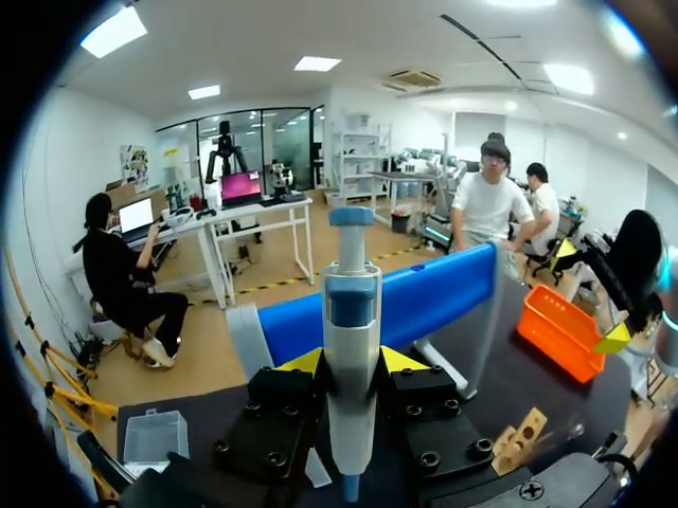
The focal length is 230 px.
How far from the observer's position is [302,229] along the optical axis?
10.371 feet

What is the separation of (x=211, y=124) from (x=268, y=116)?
1425mm

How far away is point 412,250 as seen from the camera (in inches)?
103.03

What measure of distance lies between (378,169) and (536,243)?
3.87m

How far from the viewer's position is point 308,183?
5.63 metres

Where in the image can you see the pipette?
(351, 307)

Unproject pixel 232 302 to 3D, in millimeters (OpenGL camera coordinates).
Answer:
(-948, -307, -1636)

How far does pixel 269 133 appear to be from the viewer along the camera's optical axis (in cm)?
456.7

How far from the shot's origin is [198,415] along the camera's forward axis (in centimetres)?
25.6

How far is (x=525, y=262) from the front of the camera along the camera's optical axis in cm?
229.0

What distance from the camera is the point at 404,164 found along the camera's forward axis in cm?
333.0

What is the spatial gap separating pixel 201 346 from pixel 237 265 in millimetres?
1172

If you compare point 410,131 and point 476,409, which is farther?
point 410,131

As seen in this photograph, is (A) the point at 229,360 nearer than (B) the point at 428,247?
Yes

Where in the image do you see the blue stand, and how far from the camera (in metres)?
(424, 301), 0.184 metres

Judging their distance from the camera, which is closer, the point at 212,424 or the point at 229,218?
the point at 212,424

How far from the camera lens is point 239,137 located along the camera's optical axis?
4244mm

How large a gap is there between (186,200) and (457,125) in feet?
23.67

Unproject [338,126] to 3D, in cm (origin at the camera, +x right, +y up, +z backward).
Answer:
(-22.3, 282.0, -397.0)
